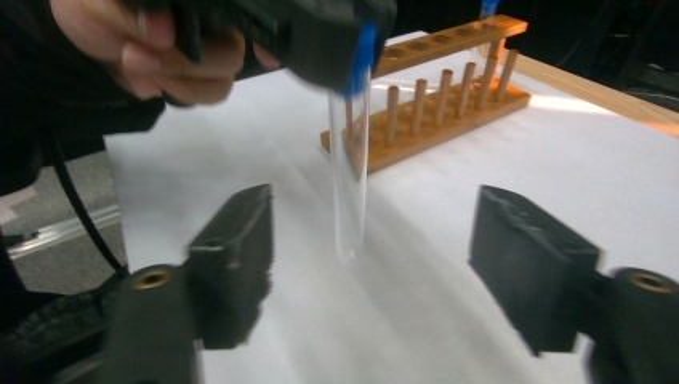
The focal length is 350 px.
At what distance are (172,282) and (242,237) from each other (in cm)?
1.6

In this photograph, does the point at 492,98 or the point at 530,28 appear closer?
the point at 492,98

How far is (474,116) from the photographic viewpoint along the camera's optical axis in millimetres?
364

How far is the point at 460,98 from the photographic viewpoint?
34.8cm

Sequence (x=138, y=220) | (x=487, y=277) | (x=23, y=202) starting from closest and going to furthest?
1. (x=487, y=277)
2. (x=138, y=220)
3. (x=23, y=202)

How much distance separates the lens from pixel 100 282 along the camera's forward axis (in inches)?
40.32

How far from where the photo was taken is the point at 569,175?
1.028 feet

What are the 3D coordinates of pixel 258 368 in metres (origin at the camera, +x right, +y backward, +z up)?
(-0.047, -0.204, -0.104)

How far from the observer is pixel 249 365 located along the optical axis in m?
0.205

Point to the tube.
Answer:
[349,172]

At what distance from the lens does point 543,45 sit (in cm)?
134.0

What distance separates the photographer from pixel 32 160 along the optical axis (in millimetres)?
314

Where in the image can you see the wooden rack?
(436, 103)

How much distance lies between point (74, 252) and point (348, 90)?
1.323 meters

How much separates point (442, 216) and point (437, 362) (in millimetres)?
117

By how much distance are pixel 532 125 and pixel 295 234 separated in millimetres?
281

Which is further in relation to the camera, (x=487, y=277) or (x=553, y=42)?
(x=553, y=42)

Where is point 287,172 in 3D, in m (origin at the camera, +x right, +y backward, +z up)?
(-0.049, -0.334, 0.019)

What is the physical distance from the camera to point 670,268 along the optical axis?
240 mm
